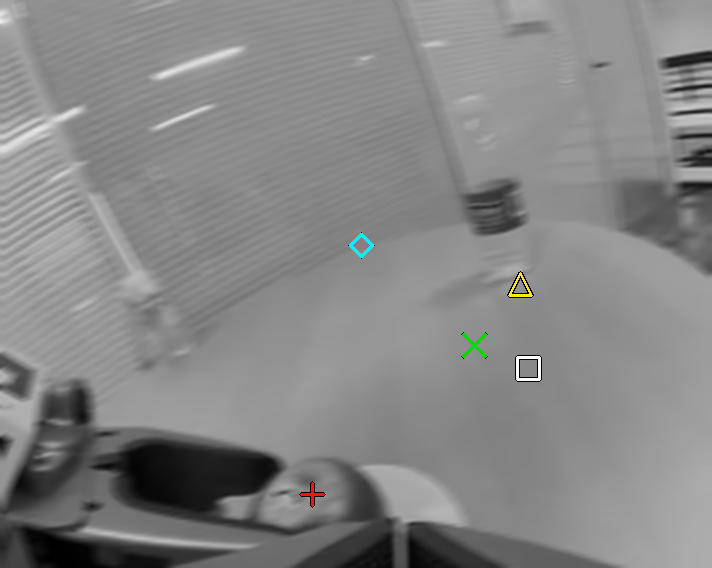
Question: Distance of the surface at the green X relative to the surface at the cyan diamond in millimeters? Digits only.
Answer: 858

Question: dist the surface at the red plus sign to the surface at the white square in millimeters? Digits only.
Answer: 221

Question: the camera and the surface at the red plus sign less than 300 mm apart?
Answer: yes

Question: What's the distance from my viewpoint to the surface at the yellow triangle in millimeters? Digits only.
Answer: 457

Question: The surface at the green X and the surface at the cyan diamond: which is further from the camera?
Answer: surface at the cyan diamond

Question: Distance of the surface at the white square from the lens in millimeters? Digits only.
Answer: 311

